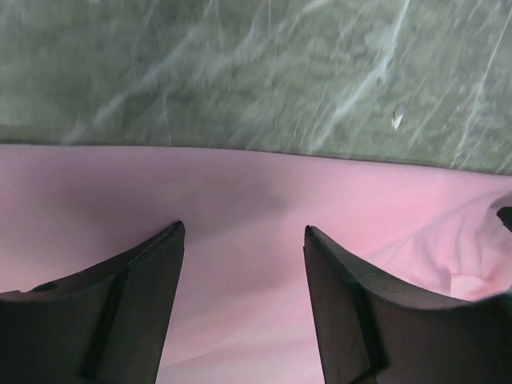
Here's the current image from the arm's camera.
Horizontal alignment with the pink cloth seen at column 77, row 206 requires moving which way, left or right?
I'm going with left.
